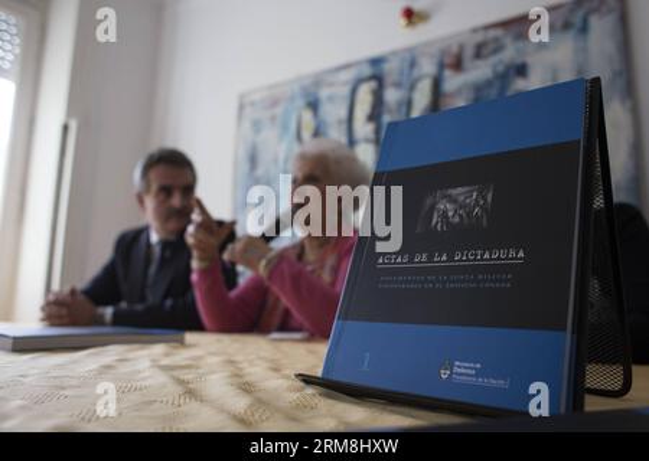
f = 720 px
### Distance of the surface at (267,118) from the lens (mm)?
3154 mm

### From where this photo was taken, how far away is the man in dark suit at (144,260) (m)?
2.754 m

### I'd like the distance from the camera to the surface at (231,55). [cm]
348.1 cm

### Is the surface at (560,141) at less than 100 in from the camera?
Yes

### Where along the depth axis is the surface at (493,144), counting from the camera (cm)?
121.6 cm

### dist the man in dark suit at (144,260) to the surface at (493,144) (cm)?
183.8 cm

